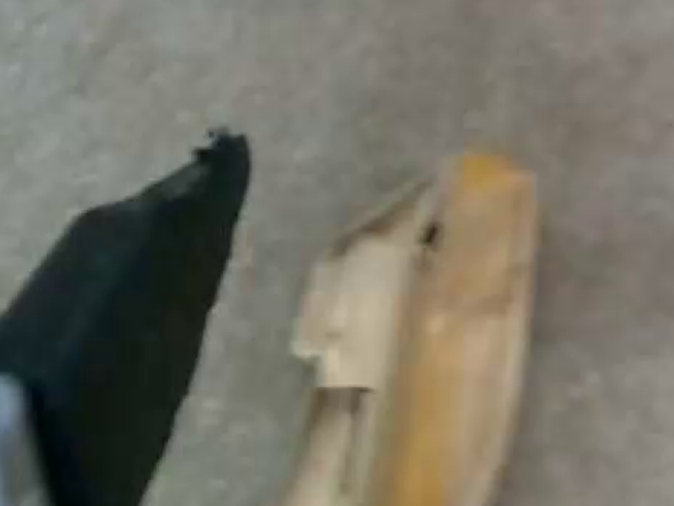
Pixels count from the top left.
The distance between the lens and the packet located at column 419, row 371 is 25 centimeters.
The distance between the lens and the surface at column 264, row 310 is 29 centimeters.
The distance between the lens and the surface at column 589, row 208 is 31 centimeters.
The distance between the lens and the surface at column 51, row 186 is 31 centimeters.
The distance between the lens and the surface at column 84, row 176 is 31 centimeters.
The distance between the lens and the surface at column 438, row 134 is 32 centimeters.
